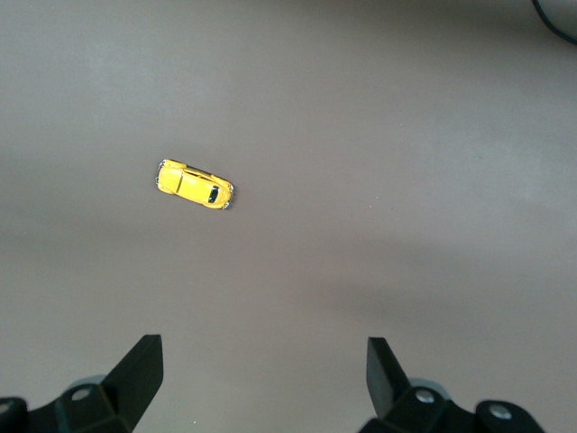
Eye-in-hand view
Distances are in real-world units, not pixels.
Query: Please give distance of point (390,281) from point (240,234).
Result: 9.8 inches.
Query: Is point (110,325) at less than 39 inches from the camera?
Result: Yes.
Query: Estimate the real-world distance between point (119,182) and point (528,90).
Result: 24.5 inches.
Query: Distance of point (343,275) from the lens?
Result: 21.7 inches.
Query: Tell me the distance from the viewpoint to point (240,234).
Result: 21.2 inches.
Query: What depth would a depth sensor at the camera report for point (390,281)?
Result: 21.8 inches.
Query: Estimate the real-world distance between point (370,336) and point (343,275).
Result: 4.6 inches.
